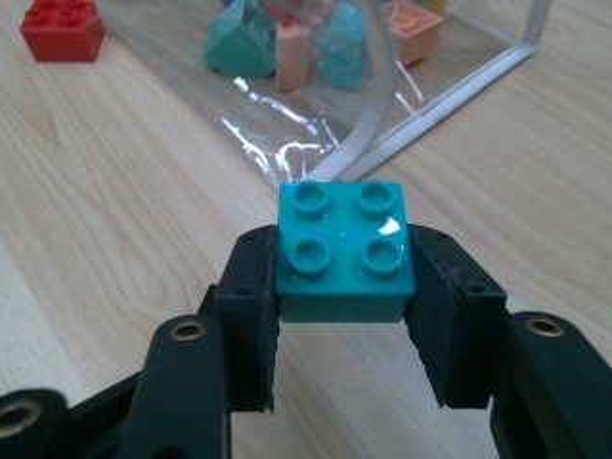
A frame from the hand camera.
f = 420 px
The distance from the camera to the spot at x=106, y=79 is 22 centimetres.
Relative to the camera, the spot at x=197, y=261 sits at a depth of 16 centimetres.
Along the optical axis, the spot at x=37, y=284 is offset behind the spot at x=435, y=356 by 8 centimetres.
The distance between the lens and the spot at x=517, y=425 is 6 centimetres.
